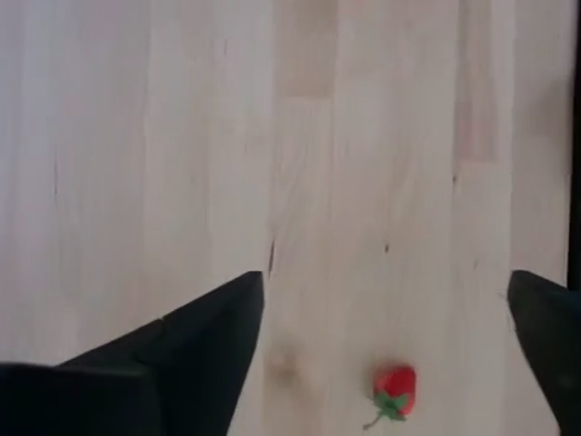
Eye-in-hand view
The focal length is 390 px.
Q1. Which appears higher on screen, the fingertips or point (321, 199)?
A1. point (321, 199)

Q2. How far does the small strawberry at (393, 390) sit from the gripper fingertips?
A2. 20 cm

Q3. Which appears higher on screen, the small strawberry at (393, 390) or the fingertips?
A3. the fingertips

